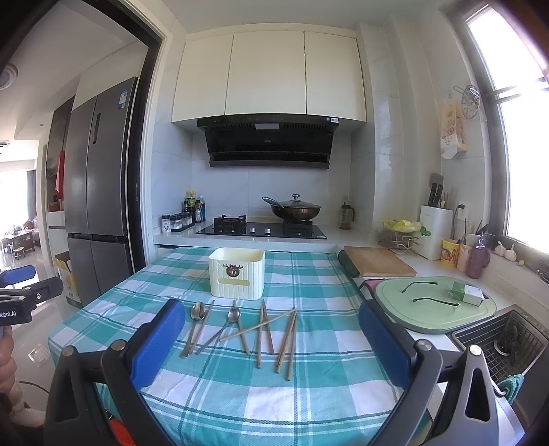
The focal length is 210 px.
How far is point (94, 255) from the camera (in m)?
1.113
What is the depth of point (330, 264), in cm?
91.5
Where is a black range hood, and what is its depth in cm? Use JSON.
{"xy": [277, 140], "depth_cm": 131.3}
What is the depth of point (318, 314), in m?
0.541
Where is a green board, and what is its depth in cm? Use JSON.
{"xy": [425, 315], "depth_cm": 36.1}
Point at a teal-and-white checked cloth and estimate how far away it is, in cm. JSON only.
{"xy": [208, 398], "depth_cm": 26.0}
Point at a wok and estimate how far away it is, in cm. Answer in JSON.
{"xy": [294, 209], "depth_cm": 119.1}
